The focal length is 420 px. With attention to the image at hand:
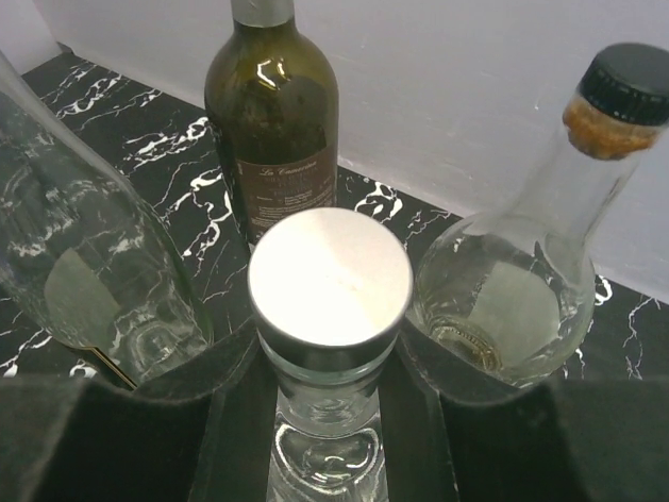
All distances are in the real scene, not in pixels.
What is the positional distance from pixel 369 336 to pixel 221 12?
43.5 centimetres

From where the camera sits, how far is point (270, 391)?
112mm

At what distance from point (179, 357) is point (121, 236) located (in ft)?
0.369

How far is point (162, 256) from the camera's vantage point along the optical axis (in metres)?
0.223

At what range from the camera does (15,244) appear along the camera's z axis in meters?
0.169

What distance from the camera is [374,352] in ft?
0.297

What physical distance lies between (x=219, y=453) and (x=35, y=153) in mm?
150

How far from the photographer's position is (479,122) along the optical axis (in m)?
0.355

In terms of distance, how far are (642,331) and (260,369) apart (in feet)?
1.243

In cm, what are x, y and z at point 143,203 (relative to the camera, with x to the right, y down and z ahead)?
(-9.8, -2.4, 21.3)

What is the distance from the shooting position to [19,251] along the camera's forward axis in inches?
6.71

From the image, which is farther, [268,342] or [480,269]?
[480,269]

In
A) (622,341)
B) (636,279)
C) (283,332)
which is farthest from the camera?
(636,279)

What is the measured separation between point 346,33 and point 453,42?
9.6cm

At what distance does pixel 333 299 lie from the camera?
0.088 m

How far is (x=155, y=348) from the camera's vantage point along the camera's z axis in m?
0.246

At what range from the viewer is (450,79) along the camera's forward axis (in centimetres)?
34.3

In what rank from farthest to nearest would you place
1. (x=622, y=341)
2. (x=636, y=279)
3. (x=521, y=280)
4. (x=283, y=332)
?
(x=636, y=279), (x=622, y=341), (x=521, y=280), (x=283, y=332)

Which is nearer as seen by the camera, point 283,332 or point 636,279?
point 283,332

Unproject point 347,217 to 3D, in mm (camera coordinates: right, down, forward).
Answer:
(3, -8, 100)

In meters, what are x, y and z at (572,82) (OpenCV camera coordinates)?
(0.171, -0.121, 0.297)

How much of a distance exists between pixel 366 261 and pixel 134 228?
0.486 feet
